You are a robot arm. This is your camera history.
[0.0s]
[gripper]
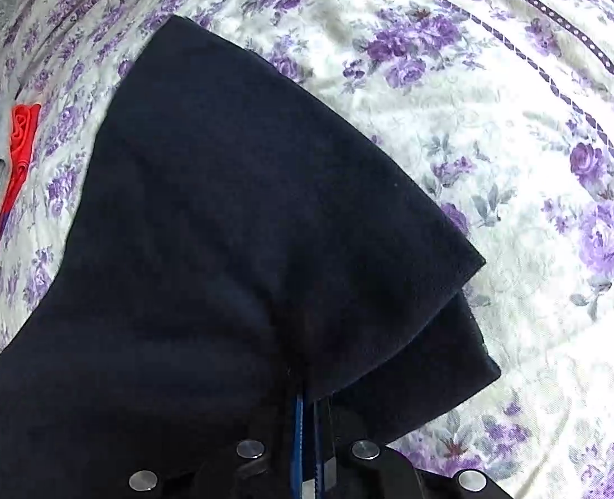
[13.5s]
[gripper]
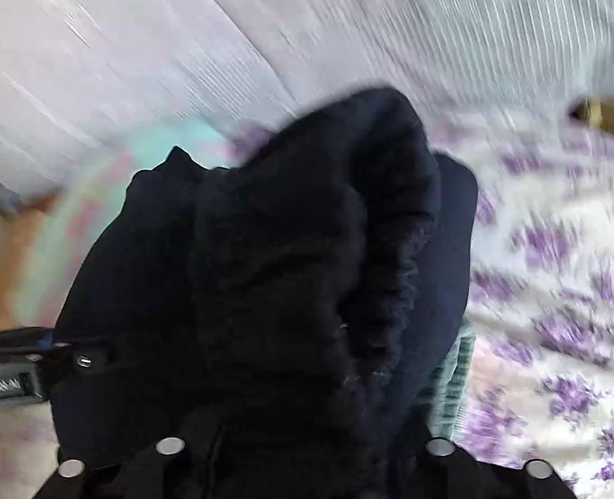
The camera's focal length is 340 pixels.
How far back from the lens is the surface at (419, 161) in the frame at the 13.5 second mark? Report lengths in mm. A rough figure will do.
106 millimetres.
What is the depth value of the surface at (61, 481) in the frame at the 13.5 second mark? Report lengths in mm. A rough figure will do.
49 millimetres.
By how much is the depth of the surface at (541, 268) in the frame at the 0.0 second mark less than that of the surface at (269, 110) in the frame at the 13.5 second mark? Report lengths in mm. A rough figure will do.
338 millimetres.
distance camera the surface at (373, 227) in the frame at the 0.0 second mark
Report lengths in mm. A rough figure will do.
129 millimetres.
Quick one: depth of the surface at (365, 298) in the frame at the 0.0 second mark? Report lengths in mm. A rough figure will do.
124 millimetres.
